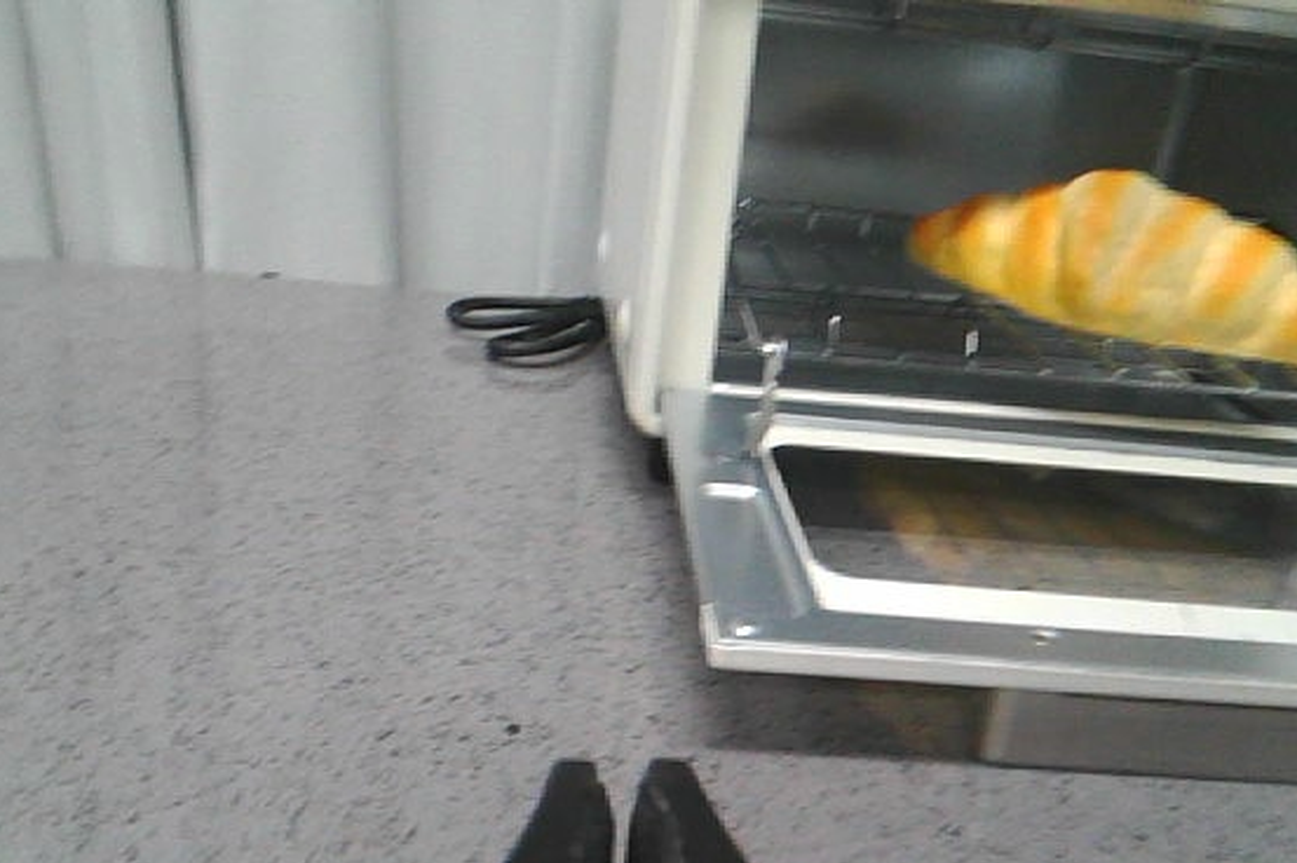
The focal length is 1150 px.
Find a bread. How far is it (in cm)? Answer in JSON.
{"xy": [1110, 252], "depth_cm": 38.2}
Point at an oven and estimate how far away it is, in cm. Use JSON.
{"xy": [1110, 533], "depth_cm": 42.7}
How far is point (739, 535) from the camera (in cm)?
31.8
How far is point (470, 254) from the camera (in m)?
0.653
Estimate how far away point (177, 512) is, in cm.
37.5
